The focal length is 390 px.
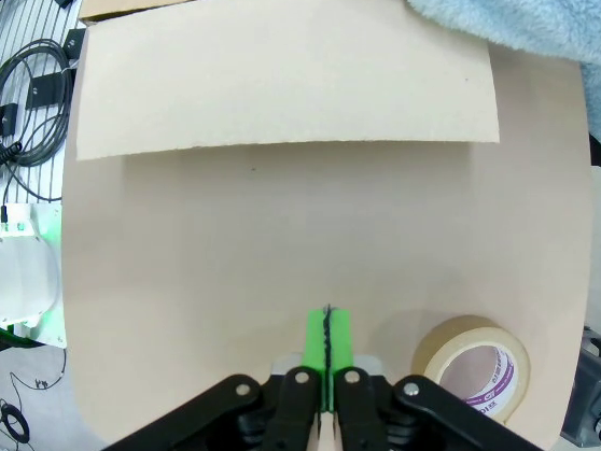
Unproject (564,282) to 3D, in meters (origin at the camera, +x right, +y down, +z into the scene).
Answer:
(0.282, 0.061, 0.339)

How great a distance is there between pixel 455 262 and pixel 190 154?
11.24 inches

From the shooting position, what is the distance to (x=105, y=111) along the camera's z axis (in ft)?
0.893

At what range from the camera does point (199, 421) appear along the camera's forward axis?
83 mm

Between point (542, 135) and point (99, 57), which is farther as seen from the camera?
point (542, 135)

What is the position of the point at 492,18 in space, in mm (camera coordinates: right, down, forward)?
(126, -136, 204)

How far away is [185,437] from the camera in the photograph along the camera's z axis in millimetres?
77

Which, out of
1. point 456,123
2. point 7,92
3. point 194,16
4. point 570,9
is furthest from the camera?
point 7,92

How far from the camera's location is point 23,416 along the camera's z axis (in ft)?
4.650

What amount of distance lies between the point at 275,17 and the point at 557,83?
12.28 inches

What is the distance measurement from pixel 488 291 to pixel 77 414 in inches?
69.43

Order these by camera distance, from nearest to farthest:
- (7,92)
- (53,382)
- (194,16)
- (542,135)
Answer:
(194,16), (542,135), (7,92), (53,382)

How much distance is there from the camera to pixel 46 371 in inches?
54.49

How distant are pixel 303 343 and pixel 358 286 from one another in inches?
3.09

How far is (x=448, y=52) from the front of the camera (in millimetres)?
248

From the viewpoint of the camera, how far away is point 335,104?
0.254 meters

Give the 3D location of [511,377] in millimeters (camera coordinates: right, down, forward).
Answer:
(199, 144, 306)

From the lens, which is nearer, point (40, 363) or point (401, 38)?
point (401, 38)

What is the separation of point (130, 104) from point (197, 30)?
78mm

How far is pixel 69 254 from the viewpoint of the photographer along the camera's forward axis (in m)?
0.391

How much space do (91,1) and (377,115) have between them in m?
0.281

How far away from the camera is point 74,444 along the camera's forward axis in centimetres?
139.3

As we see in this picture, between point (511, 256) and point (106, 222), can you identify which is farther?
point (106, 222)
